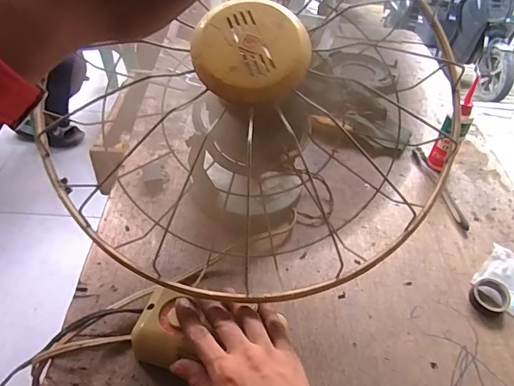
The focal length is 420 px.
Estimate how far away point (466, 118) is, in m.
0.644
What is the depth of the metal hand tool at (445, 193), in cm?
67.4
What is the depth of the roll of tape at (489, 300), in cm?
52.2
